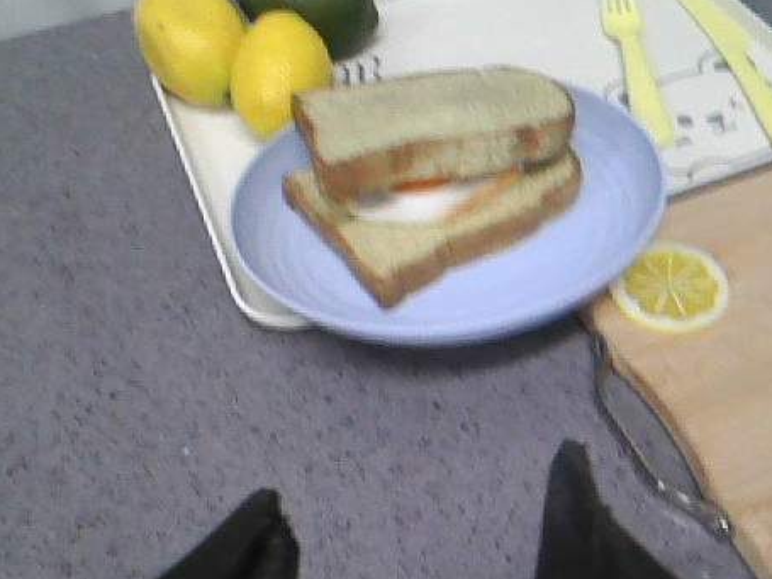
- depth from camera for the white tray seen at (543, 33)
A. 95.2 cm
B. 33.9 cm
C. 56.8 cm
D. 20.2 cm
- C
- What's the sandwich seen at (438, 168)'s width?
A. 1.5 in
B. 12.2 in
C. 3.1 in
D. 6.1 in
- D
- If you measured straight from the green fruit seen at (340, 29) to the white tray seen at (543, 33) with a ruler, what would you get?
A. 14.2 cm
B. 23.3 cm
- A
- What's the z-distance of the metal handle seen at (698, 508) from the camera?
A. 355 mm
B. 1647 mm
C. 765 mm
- A
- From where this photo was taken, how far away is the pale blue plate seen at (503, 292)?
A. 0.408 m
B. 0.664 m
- A
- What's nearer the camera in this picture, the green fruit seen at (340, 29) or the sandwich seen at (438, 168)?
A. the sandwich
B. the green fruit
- A
